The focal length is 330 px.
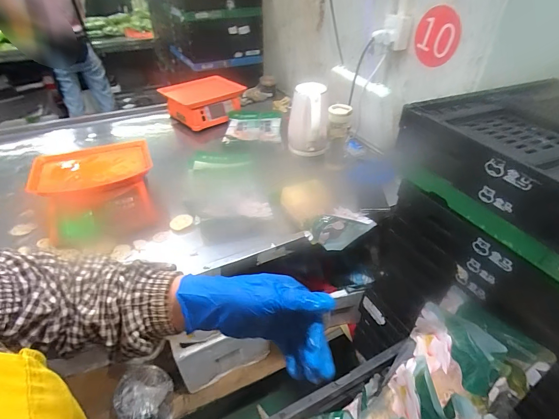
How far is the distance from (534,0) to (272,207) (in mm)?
754

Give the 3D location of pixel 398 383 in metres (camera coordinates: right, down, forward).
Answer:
(0.160, 0.233, 0.437)

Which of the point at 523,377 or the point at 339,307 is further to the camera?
the point at 339,307

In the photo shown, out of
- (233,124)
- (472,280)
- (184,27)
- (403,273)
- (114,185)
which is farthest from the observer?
(184,27)

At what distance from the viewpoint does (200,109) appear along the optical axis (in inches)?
54.35

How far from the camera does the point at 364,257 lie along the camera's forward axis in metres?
1.149

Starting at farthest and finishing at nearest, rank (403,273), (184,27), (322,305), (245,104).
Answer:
(184,27)
(245,104)
(403,273)
(322,305)

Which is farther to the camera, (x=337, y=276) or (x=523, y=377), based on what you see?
(x=337, y=276)

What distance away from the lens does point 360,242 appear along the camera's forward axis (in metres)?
1.148

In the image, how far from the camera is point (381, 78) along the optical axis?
1.091m

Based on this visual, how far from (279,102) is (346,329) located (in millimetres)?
1115

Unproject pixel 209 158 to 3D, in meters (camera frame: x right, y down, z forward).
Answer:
(-0.254, -0.187, 1.189)

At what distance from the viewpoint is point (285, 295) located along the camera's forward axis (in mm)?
319

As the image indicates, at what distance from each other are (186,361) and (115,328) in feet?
2.294

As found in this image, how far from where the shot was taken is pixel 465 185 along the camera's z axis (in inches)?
18.28

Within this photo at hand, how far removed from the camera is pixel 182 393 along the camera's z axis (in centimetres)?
108.1

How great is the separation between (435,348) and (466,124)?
0.338m

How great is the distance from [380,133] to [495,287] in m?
0.760

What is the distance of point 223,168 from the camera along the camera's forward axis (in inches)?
43.75

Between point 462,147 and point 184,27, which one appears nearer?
point 462,147

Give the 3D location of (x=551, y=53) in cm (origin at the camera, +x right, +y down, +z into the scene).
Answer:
(61.9, -35.6, 74.2)

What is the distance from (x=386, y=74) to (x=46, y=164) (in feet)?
3.565

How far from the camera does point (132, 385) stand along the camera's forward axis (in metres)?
0.943
